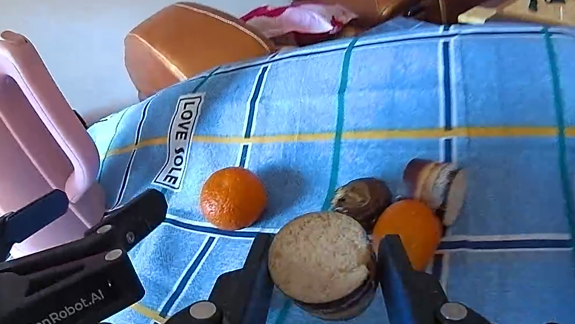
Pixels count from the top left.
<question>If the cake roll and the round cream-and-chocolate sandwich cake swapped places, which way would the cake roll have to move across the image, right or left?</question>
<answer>Left.</answer>
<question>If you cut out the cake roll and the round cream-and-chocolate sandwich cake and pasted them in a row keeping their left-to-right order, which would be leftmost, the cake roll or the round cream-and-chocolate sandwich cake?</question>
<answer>The round cream-and-chocolate sandwich cake.</answer>
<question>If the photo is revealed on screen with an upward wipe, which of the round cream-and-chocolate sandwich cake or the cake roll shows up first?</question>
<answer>The round cream-and-chocolate sandwich cake.</answer>
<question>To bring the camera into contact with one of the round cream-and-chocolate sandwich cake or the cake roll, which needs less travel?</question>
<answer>The round cream-and-chocolate sandwich cake.</answer>
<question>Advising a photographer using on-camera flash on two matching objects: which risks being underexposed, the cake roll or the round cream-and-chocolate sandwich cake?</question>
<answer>The cake roll.</answer>
